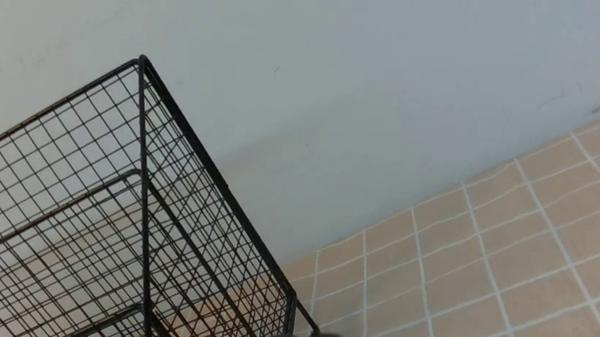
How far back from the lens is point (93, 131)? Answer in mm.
About 571 mm

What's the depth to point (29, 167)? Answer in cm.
About 58.9 cm

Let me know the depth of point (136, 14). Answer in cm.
About 54.0 cm

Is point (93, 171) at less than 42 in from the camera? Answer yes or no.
Yes

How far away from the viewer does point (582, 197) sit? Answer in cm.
About 48.0 cm

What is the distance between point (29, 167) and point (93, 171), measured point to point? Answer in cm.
About 5.8 cm

